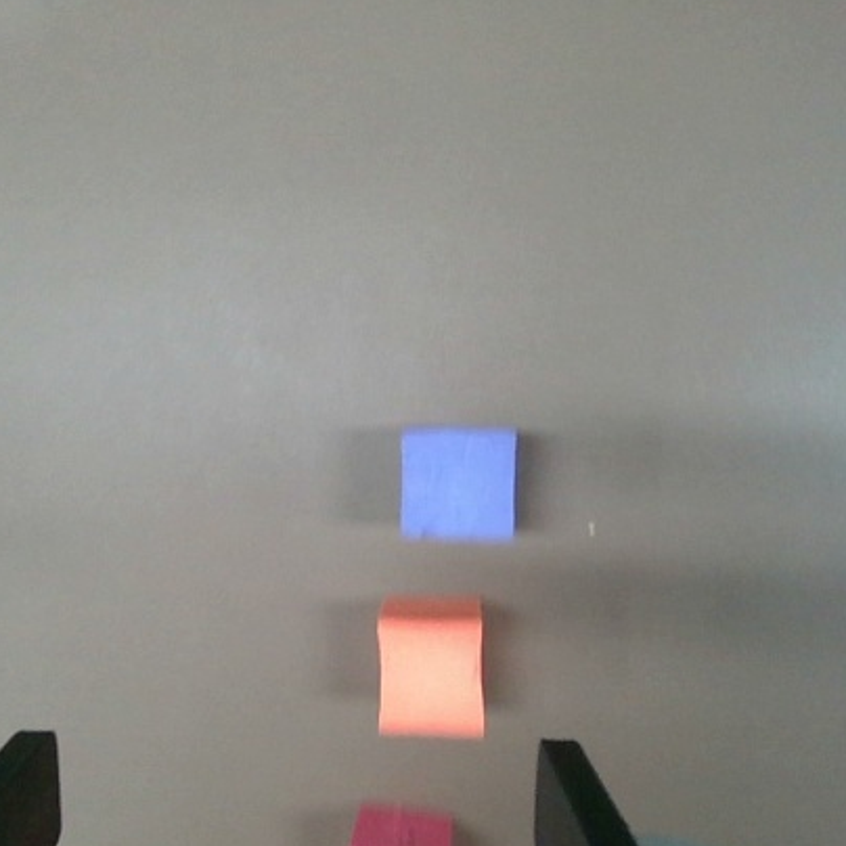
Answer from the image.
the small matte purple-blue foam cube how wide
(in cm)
about 6.0 centimetres
